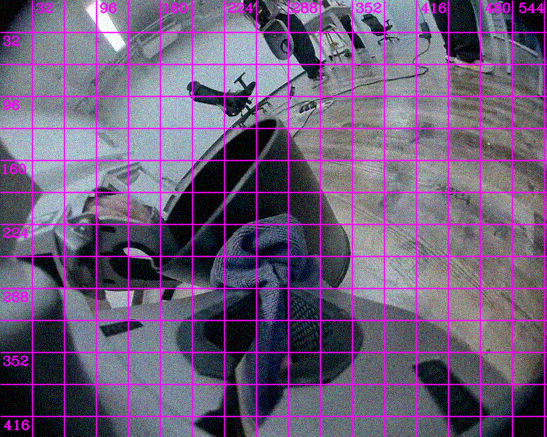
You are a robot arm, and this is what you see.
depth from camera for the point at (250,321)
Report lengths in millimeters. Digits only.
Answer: 90
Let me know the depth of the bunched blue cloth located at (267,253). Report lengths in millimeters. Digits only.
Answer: 107
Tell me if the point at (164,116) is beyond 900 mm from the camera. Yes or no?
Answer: yes
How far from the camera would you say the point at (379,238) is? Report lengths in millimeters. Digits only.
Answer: 229
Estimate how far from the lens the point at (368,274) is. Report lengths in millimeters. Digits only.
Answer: 211
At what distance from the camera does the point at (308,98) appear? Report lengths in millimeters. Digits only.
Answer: 992
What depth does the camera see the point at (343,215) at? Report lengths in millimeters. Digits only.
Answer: 301
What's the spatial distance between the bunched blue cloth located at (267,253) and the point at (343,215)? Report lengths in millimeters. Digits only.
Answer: 256
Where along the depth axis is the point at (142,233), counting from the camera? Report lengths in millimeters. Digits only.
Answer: 113
